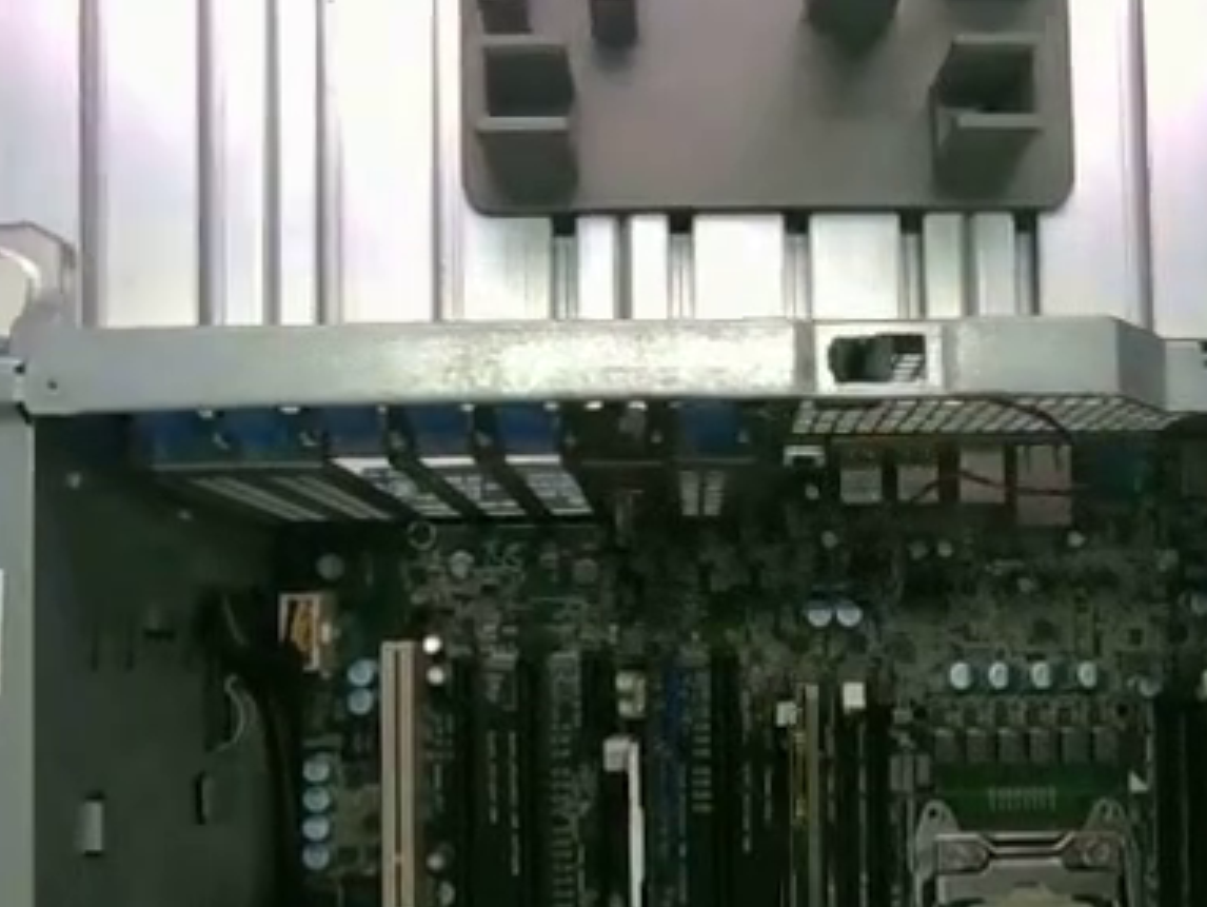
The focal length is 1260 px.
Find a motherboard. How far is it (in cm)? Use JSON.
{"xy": [684, 797], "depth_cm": 40.1}
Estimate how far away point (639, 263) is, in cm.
42.6
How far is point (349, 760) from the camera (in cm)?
39.5
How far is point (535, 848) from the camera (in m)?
0.397
